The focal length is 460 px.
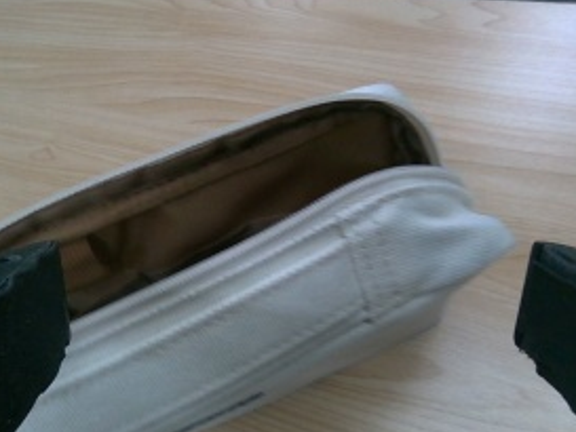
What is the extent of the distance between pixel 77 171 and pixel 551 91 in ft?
0.94

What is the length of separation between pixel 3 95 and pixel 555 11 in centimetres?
39.2

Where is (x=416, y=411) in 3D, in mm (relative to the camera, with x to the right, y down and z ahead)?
(53, 81, 191)

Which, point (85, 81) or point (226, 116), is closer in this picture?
point (226, 116)

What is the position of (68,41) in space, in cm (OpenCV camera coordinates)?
(-18.1, -14.4, 36.6)

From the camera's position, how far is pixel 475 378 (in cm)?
19.5

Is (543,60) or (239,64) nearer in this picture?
(543,60)

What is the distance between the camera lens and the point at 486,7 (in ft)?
1.02

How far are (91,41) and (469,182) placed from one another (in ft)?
1.00

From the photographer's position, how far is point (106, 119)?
31.0 centimetres

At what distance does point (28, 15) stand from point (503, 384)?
1.491 feet

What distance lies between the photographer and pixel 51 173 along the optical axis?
11.44 inches

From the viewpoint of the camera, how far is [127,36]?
0.35 metres

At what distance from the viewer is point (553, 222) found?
0.23 m

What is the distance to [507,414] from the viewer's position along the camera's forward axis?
0.613 ft

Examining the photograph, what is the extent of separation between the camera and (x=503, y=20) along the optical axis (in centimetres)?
30.2

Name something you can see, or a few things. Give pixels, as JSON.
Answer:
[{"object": "pouch", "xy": [228, 279]}]

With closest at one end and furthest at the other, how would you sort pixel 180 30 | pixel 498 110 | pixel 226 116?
pixel 498 110 < pixel 226 116 < pixel 180 30
